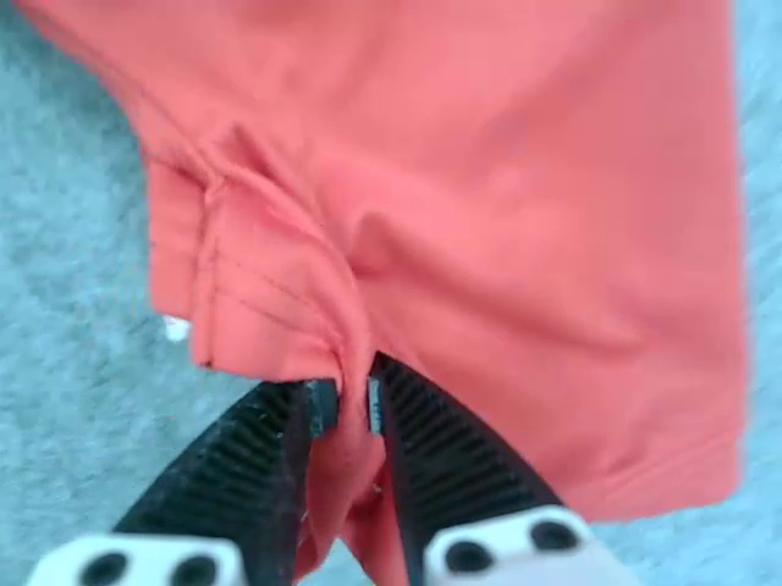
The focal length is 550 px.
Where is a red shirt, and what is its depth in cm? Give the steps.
Location: (489, 208)
Endpoints: (152, 292), (742, 292)
Span in pixels = 742 - 152 = 590 px
Real span ≈ 17.0 cm
Depth = focal length * real span / span in pixels = 550 * 17.0 / 590 = 15.8 cm
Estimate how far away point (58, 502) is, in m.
0.178
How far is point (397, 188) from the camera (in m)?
0.144
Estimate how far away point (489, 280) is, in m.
0.154
